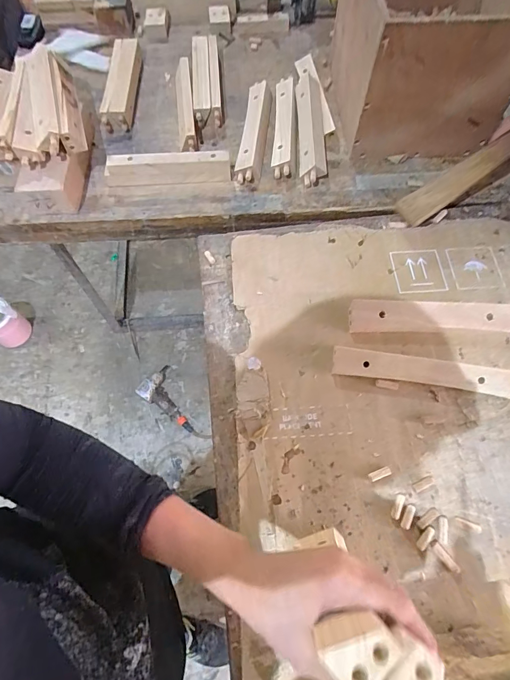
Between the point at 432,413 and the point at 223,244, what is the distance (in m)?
0.418

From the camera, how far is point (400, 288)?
633 millimetres

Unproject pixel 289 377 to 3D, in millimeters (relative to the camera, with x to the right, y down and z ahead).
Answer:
(50, 55, 568)

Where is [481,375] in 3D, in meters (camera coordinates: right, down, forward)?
(0.313, 0.049, 0.542)

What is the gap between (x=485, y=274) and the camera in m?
0.640

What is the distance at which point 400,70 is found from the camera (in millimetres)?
612

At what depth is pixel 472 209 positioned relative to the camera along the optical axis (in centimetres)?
70.6

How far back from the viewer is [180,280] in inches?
60.20

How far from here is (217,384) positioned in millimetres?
568

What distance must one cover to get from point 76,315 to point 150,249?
38.0 centimetres

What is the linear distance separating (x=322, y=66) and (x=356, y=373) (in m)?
0.748

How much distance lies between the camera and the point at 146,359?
54.99 inches

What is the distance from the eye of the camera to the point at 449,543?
477mm

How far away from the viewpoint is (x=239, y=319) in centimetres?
60.9

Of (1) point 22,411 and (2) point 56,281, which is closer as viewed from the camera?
(1) point 22,411

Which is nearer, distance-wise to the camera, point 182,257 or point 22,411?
point 22,411

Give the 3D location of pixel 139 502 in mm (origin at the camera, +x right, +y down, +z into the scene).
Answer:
(-91, 129, 310)

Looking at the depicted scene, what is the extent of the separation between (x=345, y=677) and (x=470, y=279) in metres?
0.584

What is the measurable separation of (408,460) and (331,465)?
10.2 cm

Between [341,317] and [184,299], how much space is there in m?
0.978

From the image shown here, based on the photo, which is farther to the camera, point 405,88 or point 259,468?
point 405,88

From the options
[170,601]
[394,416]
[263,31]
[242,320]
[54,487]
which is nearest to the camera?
[54,487]

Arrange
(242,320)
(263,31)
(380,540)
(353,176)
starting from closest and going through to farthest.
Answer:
(380,540)
(242,320)
(353,176)
(263,31)
